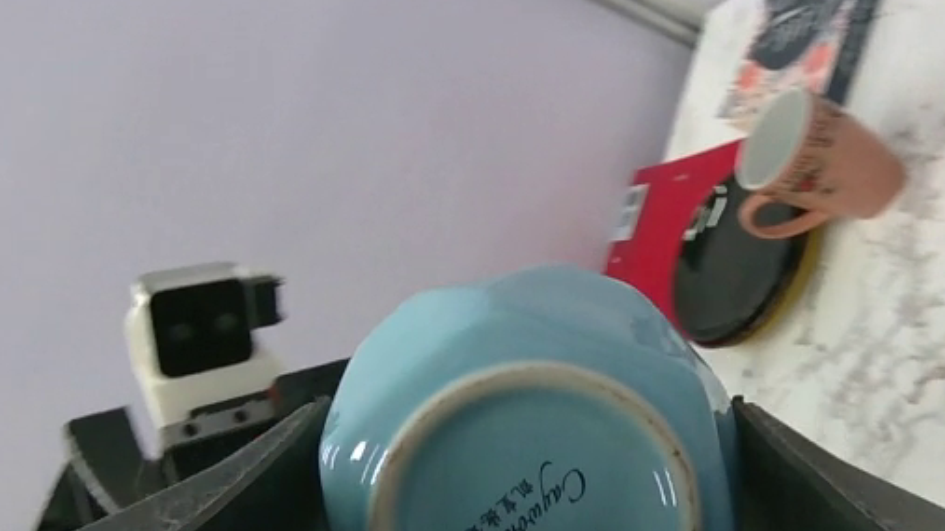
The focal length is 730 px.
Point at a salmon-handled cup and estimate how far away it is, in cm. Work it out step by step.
Position in the image: (811, 157)
Edge pixels: (769, 237), (855, 117)
Apparent size = √((855 − 769)² + (237 − 117)²) = 148 px
Real size ≈ 9.5 cm
Distance = focal length × real size / apparent size = 730 × 9.5 / 148 = 46.9 cm
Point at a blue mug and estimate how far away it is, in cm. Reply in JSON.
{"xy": [530, 459], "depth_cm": 10.3}
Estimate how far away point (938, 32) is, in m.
0.476
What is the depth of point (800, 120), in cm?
44.8
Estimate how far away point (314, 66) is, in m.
0.784
